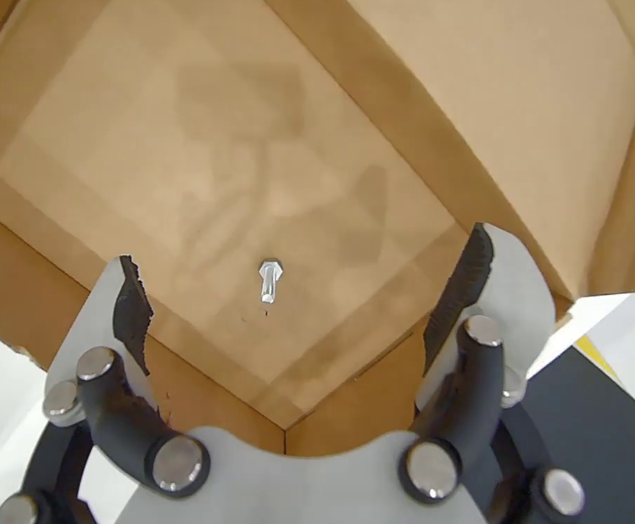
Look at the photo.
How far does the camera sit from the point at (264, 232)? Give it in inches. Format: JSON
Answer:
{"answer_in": 8.2}
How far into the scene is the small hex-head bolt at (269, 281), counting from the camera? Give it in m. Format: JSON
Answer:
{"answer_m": 0.214}
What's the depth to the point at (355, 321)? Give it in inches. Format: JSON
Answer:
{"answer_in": 9.4}
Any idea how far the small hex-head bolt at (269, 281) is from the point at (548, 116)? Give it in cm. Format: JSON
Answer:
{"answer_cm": 17.8}
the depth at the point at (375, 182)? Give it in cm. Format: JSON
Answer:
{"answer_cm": 20.2}
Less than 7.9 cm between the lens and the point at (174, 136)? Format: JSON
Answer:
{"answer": false}
